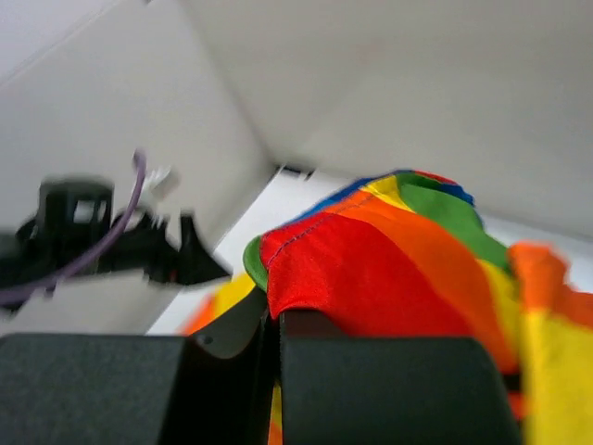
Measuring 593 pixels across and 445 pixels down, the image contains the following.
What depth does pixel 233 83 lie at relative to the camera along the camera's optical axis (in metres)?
0.881

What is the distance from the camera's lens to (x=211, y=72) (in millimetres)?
853

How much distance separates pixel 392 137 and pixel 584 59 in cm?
33.2

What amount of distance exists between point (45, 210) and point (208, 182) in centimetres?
58.7

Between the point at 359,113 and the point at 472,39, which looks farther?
the point at 359,113

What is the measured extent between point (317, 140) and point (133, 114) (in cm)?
41.1

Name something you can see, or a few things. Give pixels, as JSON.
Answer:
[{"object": "shorts", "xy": [371, 278]}]

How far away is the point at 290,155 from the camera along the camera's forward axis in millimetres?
1010

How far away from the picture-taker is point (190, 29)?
0.779m

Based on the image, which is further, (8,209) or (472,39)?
(8,209)

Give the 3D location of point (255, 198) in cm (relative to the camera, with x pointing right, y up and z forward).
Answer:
(-12.2, 8.5, 101.9)

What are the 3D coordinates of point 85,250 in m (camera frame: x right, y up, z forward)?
(-0.238, -0.024, 0.398)

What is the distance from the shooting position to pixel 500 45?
1.460 ft

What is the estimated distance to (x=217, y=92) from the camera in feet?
2.896

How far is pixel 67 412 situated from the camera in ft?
0.092

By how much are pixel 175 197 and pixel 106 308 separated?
1.010ft

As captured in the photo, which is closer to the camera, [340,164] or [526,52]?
[526,52]

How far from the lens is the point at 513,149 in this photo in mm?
560
